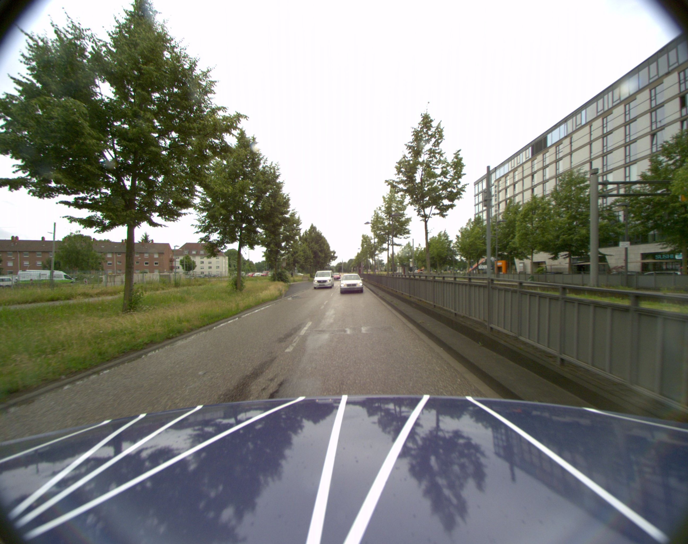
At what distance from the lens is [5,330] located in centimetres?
749

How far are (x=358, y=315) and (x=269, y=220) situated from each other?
1341cm

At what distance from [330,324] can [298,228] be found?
2463 centimetres

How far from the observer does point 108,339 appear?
571cm

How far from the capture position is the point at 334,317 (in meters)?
9.16

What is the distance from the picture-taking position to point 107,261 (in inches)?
2626

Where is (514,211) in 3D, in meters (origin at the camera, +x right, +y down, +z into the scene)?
(25.85, -9.58, 36.98)

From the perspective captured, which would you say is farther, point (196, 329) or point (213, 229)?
point (213, 229)

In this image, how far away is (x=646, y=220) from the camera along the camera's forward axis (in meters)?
19.7

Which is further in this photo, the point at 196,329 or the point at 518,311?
the point at 196,329

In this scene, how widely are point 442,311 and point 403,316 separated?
1.84 m

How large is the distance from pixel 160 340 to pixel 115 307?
7530 mm

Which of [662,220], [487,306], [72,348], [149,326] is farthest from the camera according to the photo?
[662,220]

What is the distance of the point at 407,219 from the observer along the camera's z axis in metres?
18.0

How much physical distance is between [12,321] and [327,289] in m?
18.4

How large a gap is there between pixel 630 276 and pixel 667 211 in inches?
479

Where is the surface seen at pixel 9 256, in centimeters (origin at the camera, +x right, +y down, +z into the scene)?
(-9988, -538, 7183)

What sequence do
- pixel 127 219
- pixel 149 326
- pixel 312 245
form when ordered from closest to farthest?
1. pixel 149 326
2. pixel 127 219
3. pixel 312 245

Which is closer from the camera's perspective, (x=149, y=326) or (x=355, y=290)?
(x=149, y=326)

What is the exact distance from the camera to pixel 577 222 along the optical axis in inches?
1049

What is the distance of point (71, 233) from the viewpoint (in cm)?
5869

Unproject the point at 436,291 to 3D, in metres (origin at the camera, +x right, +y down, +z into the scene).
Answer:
(2.58, 0.46, 6.82)

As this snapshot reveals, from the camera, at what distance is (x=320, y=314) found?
9894 millimetres
